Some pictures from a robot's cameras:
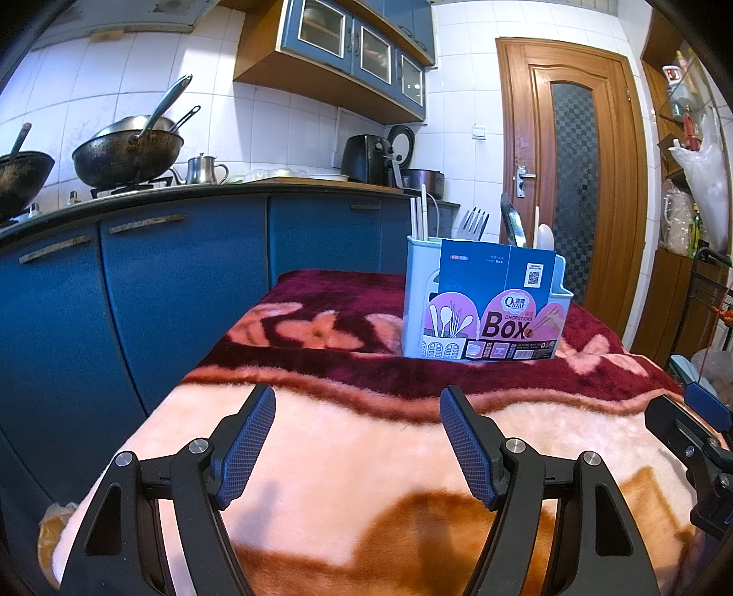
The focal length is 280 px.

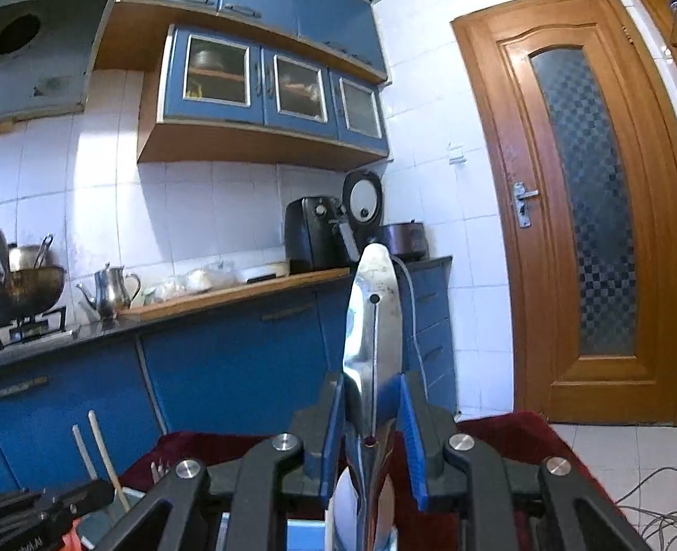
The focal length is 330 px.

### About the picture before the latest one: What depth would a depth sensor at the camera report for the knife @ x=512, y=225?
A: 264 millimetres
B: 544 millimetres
A: 264 millimetres

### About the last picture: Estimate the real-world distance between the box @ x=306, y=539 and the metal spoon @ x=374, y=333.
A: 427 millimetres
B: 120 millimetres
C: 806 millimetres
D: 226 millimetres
B: 120 millimetres

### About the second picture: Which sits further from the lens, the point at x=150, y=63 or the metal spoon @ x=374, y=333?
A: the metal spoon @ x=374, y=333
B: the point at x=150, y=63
B: the point at x=150, y=63

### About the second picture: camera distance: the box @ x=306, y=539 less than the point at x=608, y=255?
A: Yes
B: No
A: Yes

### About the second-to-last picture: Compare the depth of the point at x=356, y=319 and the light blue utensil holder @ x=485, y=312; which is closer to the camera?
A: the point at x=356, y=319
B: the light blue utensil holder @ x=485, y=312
B: the light blue utensil holder @ x=485, y=312

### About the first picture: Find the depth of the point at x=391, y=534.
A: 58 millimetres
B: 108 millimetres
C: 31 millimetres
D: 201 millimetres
B: 108 millimetres

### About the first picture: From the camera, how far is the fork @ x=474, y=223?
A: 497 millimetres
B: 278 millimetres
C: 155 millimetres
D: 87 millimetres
B: 278 millimetres

